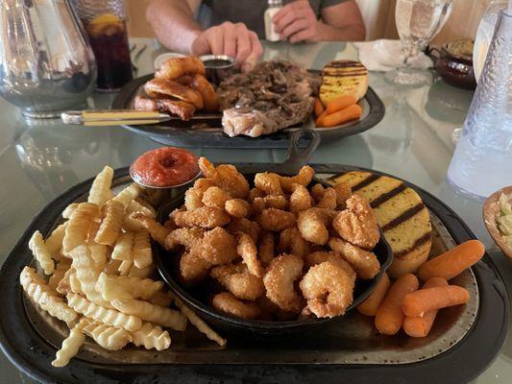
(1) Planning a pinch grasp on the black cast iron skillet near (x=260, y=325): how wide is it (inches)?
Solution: 5.5 in.
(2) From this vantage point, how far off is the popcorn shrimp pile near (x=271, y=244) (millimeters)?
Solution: 479 mm.
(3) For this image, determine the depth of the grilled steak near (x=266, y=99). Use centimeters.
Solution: 72.4 cm.
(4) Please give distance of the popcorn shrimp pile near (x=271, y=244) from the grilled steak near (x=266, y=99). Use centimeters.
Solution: 28.0 cm.
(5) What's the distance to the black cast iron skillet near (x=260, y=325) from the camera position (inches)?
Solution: 16.9 in.
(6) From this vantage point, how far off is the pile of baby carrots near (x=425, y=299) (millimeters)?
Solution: 473 mm.
